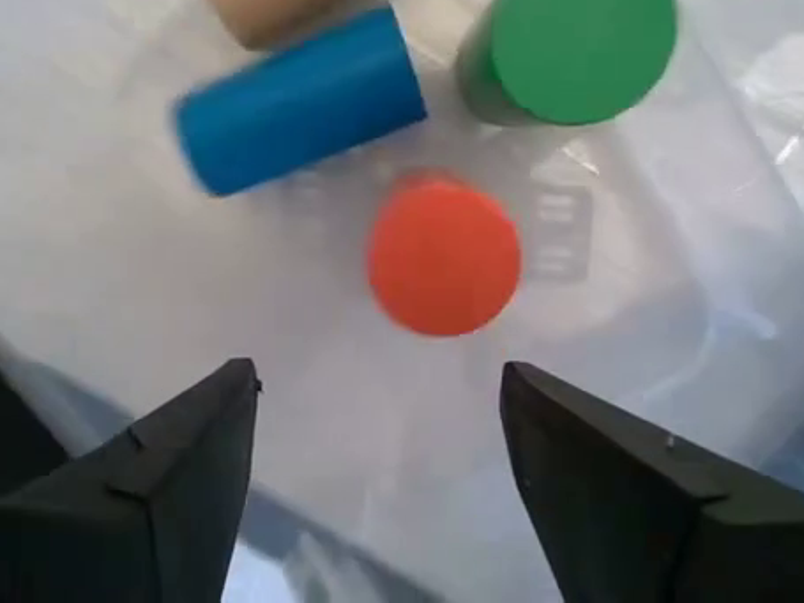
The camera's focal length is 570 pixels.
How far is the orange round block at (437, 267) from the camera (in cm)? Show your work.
Physical size ≈ 2.7 cm
Opposite edges: (401, 324), (484, 195)
Size in pixels = √((484 − 401)² + (324 − 195)²) = 153 px
Distance = focal length × physical size / size in pixels = 570 × 2.7 / 153 = 10.1 cm
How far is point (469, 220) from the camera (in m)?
0.099
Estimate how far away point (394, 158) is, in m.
0.166
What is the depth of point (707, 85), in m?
0.148
